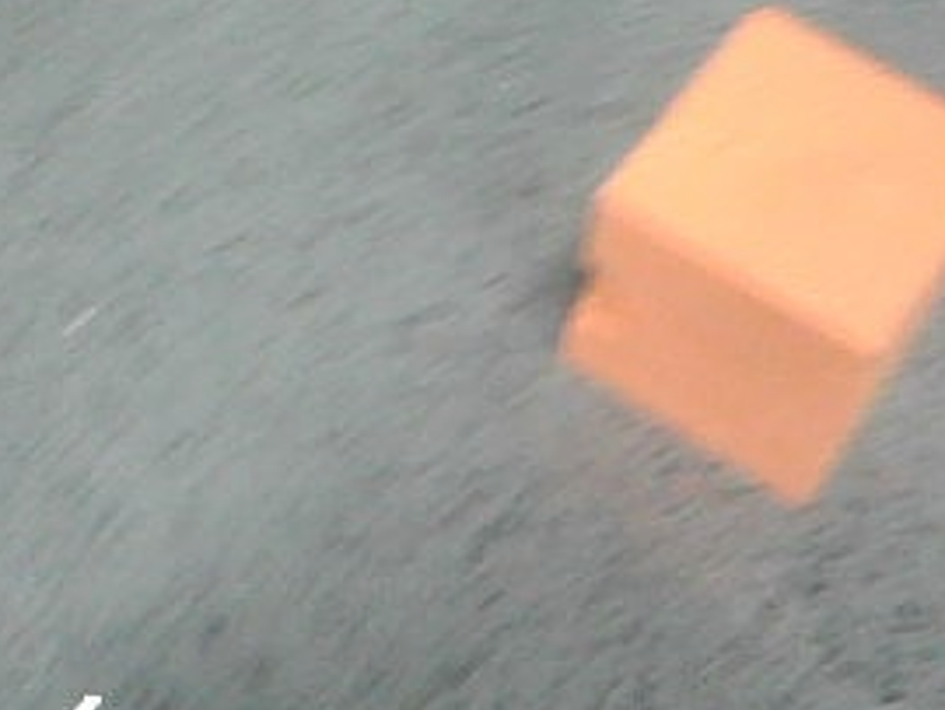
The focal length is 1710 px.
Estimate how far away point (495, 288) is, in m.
0.379
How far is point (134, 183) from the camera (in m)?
0.389
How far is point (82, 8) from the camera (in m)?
0.420
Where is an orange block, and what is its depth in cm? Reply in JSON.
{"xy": [775, 243], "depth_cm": 31.5}
